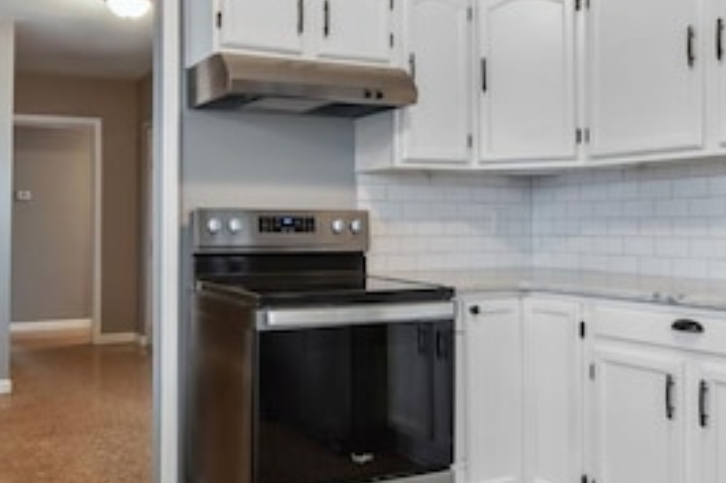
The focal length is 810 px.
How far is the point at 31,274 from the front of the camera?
760cm

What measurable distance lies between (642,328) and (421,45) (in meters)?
1.29

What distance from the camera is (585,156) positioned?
10.3 ft

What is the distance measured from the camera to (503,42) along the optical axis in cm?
321

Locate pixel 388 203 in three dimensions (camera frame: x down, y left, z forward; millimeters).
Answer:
(-156, -92, 3375)

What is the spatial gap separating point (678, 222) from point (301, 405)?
156cm

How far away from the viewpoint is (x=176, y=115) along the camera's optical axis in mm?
2982

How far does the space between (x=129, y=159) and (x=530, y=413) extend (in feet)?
17.8

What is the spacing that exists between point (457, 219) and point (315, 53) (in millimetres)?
1016

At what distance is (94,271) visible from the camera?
7.48m

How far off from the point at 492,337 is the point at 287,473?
3.04 feet

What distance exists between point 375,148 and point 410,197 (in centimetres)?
30

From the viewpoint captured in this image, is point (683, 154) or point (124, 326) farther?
point (124, 326)

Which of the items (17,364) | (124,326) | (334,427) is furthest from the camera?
(124,326)

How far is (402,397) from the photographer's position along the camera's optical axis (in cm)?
276

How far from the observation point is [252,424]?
247cm

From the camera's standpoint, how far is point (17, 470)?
11.6ft

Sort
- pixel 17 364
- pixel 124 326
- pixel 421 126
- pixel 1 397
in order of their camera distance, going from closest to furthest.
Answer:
pixel 421 126, pixel 1 397, pixel 17 364, pixel 124 326

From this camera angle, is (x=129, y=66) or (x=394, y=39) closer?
(x=394, y=39)

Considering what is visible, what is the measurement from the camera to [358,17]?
2.99 meters

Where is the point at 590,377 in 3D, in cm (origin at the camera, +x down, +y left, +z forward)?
(46, -76, 284)

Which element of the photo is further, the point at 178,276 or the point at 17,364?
the point at 17,364

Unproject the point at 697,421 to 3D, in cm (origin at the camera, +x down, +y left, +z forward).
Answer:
(53, -97, 250)
